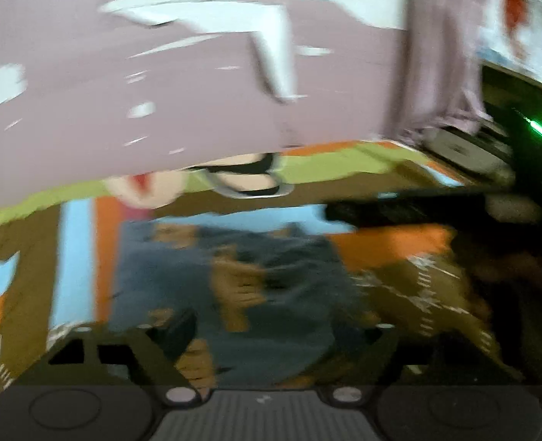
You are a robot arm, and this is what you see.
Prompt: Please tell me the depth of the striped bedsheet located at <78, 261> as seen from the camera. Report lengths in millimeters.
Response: 266

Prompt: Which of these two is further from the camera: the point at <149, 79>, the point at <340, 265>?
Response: point at <149, 79>

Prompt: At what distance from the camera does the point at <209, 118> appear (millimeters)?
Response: 464

